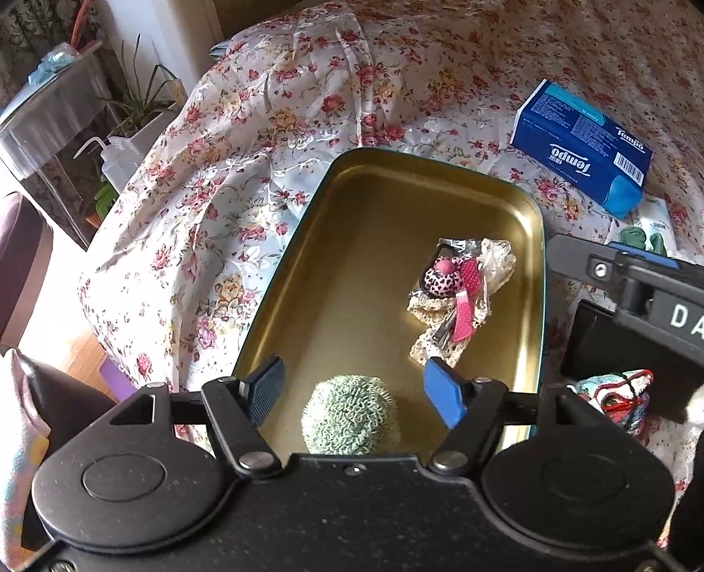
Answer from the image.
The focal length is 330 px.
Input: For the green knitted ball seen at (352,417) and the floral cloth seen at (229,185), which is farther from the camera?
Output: floral cloth
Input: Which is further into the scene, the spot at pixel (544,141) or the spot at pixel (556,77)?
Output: spot at pixel (556,77)
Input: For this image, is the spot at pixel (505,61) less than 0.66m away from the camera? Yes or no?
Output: Yes
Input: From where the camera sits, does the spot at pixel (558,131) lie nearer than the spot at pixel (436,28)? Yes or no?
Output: Yes
